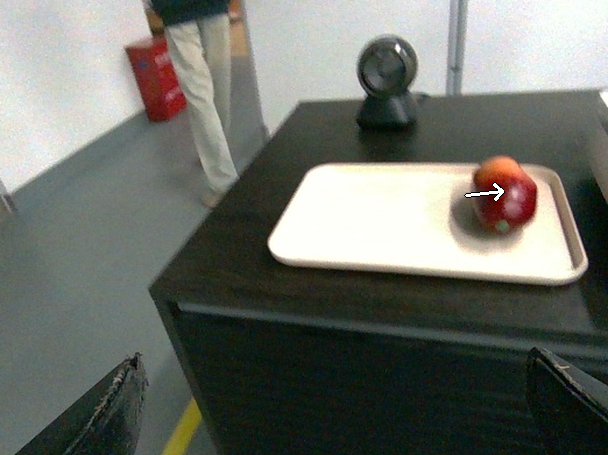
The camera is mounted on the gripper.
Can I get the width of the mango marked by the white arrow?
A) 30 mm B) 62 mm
B

